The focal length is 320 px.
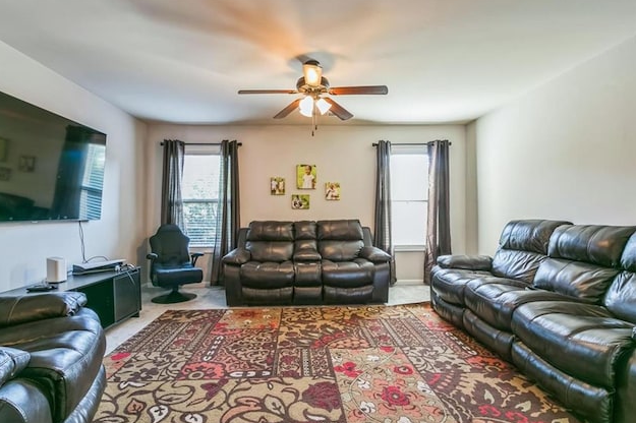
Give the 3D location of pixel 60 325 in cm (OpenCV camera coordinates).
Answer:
(-151, 67, 184)

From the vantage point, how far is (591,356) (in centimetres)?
171

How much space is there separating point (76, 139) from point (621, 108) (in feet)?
16.9

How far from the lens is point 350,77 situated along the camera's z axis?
3.37m

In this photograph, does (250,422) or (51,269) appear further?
(51,269)

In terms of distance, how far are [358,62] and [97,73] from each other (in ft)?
8.72

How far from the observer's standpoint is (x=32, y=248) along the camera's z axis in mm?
2892

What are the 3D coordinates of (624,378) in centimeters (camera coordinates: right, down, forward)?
(155, 85, 161)

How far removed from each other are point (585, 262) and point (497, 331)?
1.02 meters

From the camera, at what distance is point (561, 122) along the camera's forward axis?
134 inches

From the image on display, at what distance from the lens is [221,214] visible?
5030 mm

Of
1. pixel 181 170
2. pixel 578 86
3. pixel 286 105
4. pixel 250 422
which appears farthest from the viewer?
pixel 181 170

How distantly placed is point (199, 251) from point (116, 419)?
11.2 ft

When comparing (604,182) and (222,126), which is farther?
(222,126)

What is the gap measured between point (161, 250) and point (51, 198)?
168 cm

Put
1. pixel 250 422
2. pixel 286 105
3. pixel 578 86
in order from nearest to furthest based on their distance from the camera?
pixel 250 422
pixel 578 86
pixel 286 105

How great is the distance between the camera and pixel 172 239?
4.59 metres

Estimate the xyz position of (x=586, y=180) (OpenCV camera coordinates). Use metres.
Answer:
(2.65, -0.31, 3.13)

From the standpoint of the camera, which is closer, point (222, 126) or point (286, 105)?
point (286, 105)

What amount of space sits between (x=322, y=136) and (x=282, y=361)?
12.0 feet

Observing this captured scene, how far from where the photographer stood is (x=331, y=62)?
3.01m

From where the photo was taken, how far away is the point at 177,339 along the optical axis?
3.00 metres

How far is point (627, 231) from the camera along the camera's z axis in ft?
8.09
